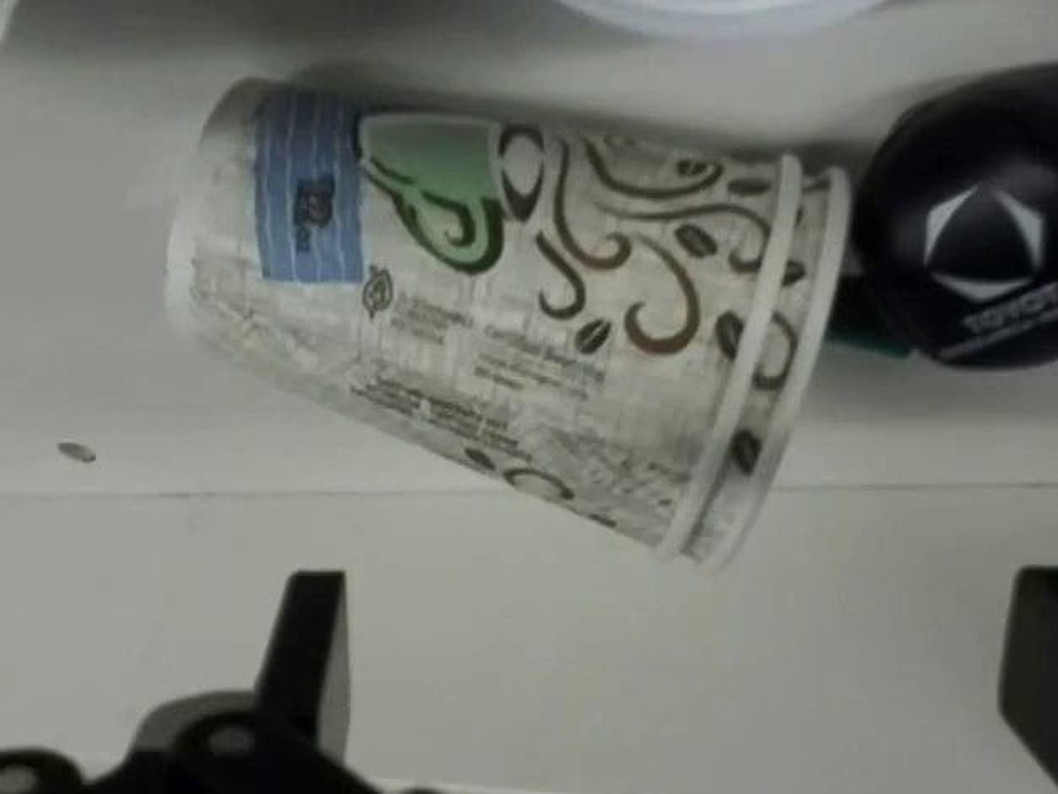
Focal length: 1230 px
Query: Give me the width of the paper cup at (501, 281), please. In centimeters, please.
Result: 7.1 cm.
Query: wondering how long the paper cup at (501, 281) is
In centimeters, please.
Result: 11.7 cm.
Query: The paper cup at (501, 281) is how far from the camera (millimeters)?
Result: 238 mm.
